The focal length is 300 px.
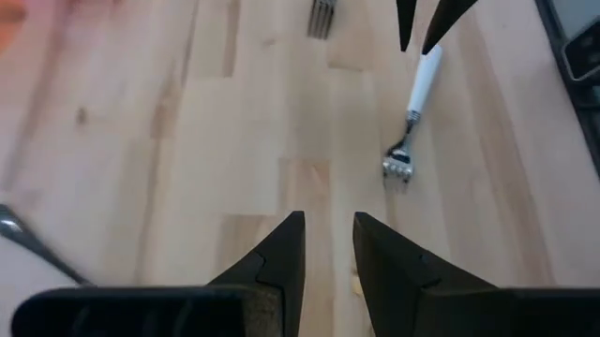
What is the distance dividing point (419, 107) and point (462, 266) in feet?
0.450

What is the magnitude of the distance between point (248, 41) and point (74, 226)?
218mm

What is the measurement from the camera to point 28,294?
0.685 feet

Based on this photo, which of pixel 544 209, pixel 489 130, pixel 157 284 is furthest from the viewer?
pixel 489 130

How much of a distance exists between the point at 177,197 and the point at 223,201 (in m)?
0.036

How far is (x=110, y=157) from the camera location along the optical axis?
9.73 inches

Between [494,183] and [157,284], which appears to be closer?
[157,284]

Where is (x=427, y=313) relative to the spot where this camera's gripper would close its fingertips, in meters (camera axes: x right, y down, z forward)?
(0.013, 0.008, -0.052)

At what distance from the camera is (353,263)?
225 mm

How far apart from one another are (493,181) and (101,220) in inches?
12.40

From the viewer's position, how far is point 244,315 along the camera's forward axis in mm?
35

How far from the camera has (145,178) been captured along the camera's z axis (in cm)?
24.2

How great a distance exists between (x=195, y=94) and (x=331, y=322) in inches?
8.62

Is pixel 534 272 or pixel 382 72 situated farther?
pixel 382 72

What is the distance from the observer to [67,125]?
0.839 feet

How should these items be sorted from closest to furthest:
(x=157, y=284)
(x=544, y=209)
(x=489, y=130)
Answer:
(x=157, y=284) < (x=544, y=209) < (x=489, y=130)

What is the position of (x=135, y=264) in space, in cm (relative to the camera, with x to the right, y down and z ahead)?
(-12.1, 6.8, 21.9)

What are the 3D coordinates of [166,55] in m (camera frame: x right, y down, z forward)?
(-0.129, -0.110, 0.286)

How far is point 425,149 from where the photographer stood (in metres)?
0.261

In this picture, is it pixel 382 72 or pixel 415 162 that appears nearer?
pixel 415 162

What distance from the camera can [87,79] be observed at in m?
0.273

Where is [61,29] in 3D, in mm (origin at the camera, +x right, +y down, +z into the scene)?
(-234, -138, 291)

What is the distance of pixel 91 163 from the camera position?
24.5 cm

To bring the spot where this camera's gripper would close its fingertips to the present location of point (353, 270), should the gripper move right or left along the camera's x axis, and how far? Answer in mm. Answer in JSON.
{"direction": "right", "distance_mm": 28}

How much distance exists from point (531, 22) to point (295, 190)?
1.019ft

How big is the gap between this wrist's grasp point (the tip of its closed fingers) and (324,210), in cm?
13.0

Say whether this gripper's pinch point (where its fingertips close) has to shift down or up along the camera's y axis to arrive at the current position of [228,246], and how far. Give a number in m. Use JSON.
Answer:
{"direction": "down", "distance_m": 0.037}
